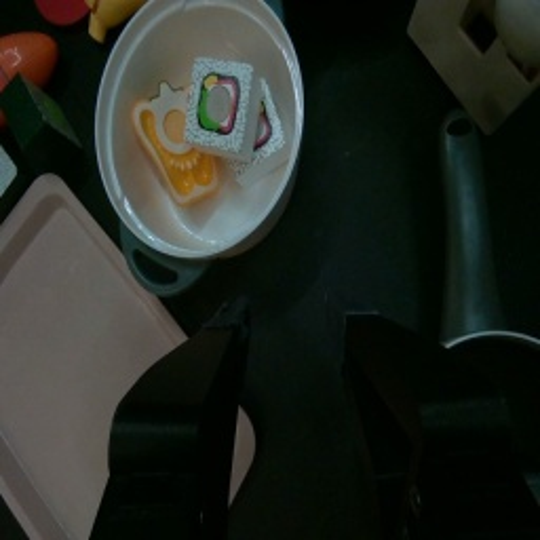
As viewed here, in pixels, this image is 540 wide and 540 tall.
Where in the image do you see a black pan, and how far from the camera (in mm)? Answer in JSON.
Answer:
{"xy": [471, 245], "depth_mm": 187}

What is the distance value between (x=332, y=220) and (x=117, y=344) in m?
0.177

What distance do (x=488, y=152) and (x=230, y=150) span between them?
0.564ft

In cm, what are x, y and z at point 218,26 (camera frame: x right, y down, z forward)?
(-3.3, -11.8, 21.2)

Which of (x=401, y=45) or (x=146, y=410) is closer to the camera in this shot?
(x=146, y=410)

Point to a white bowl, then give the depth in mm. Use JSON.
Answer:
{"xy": [127, 254], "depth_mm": 199}

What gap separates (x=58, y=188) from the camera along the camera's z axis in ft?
0.858

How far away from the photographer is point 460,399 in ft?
0.233

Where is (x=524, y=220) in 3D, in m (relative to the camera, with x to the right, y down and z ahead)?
(0.166, -0.025, 0.214)

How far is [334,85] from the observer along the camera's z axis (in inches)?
9.61

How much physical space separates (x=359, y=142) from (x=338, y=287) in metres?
0.080

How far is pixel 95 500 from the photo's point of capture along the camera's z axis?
24.7cm

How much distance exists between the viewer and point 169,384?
83mm

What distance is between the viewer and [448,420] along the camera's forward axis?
70 millimetres

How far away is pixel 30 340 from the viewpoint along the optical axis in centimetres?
26.9

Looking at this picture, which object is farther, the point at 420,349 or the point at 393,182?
the point at 393,182

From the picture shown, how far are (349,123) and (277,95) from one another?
0.059 metres

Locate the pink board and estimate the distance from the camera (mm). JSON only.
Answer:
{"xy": [64, 317], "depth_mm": 264}

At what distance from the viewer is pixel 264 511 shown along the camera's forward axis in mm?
228

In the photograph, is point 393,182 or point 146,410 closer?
point 146,410
